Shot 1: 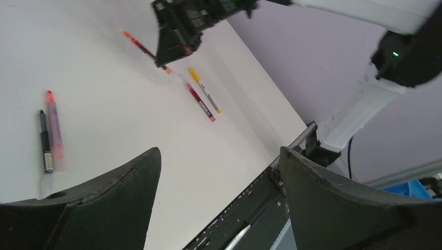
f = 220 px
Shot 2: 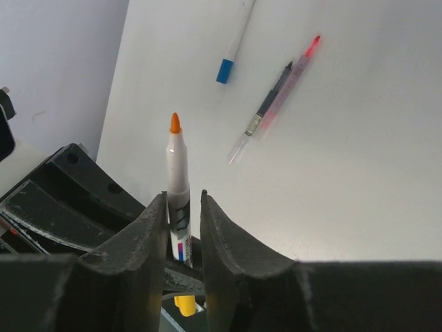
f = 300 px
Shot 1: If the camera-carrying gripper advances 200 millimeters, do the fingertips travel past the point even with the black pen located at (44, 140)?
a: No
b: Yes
b
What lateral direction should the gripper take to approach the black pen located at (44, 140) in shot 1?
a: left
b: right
a
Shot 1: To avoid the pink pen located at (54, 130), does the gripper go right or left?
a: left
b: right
b
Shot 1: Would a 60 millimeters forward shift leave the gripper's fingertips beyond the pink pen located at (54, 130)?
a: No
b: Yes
a
